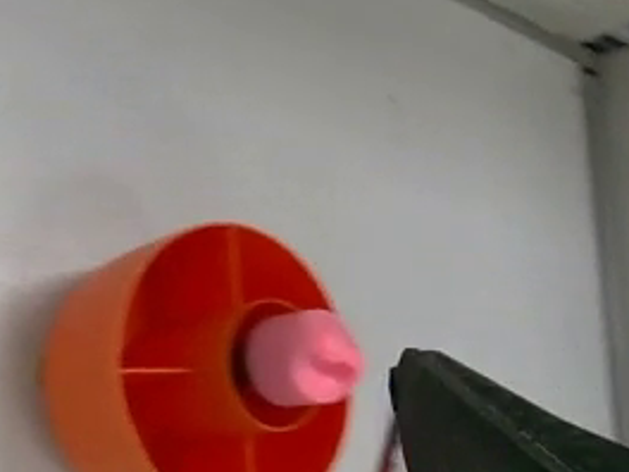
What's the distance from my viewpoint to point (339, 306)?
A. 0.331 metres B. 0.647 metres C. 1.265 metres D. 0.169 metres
B

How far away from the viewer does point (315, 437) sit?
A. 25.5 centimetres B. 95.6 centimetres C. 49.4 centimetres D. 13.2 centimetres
C

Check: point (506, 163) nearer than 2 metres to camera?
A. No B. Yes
B

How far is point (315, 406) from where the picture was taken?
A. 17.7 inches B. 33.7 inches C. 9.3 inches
A

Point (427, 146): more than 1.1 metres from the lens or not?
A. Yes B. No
B

